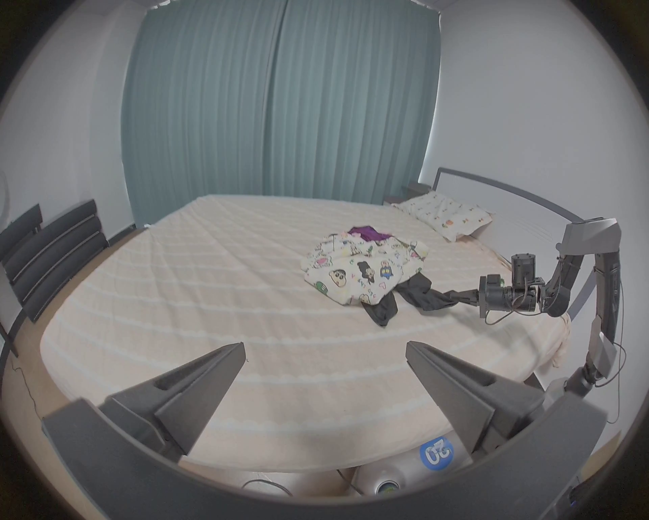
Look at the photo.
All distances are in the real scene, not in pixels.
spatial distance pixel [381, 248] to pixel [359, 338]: 13.2 in
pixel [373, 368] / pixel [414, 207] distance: 51.3 in
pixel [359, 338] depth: 13.4 in
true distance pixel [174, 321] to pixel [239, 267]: 9.1 in
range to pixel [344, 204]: 50.7 in
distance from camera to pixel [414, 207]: 49.3 in
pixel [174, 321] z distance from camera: 11.4 in
